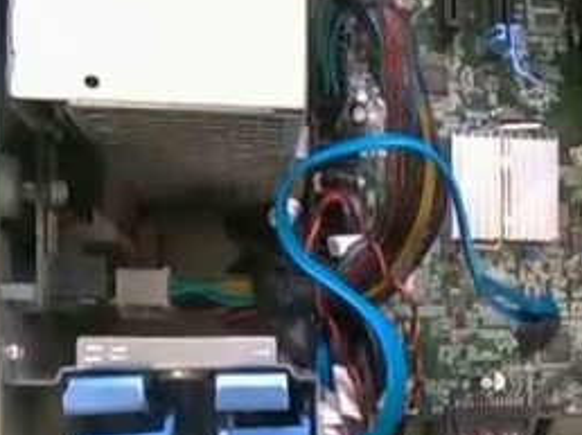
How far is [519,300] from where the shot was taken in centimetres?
34.6

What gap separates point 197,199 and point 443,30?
0.120 meters

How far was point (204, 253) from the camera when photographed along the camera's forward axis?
1.111 ft

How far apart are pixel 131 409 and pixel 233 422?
0.023 meters

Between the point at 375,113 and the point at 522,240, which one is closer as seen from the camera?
the point at 375,113

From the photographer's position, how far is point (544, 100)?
1.182ft

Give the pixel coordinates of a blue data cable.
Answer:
(384,336)

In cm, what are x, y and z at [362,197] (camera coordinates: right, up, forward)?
(2.4, 0.6, 30.2)

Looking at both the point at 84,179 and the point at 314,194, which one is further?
the point at 314,194

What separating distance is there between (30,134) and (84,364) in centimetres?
5.7

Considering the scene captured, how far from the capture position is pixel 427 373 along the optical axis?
0.343 m

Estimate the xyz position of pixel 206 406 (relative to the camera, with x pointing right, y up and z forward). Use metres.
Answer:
(-0.020, -0.045, 0.215)

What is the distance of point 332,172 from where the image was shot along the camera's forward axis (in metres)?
0.305

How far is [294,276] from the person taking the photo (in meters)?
0.296

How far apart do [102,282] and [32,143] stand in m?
0.036

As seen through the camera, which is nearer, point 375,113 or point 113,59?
point 113,59

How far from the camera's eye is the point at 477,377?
1.126 feet

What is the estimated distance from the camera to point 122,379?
20.2 centimetres
